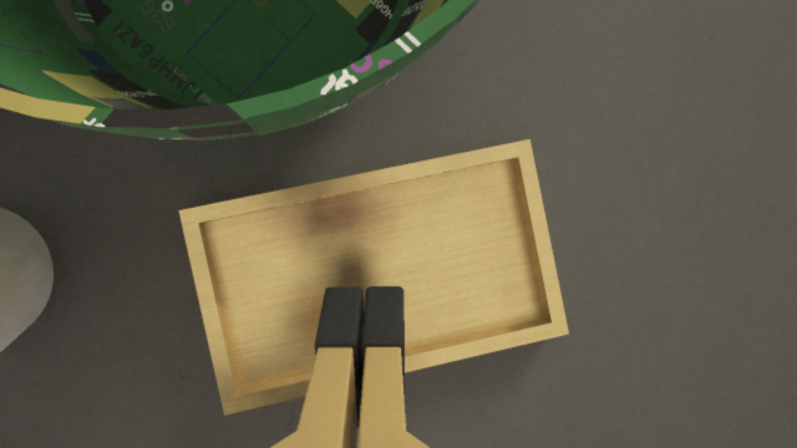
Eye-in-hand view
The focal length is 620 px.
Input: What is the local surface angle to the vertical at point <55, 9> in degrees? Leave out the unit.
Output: 15
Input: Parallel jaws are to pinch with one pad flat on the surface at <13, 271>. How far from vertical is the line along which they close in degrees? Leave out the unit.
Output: 81
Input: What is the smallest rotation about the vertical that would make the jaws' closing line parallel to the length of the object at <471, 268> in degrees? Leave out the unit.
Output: 11
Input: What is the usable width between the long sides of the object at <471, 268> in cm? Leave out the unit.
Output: 5.6
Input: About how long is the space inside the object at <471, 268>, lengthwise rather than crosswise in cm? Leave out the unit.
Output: 10.4
